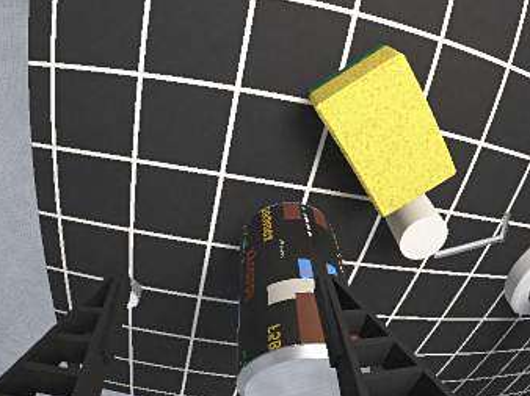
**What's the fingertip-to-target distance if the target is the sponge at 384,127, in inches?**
5.0 in

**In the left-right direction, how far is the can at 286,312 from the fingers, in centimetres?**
Right by 3.0 cm

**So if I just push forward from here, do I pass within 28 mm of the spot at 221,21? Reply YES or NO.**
NO

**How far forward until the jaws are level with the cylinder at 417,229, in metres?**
0.088 m

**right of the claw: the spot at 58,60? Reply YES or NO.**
NO

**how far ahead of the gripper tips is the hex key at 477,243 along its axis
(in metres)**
0.114 m

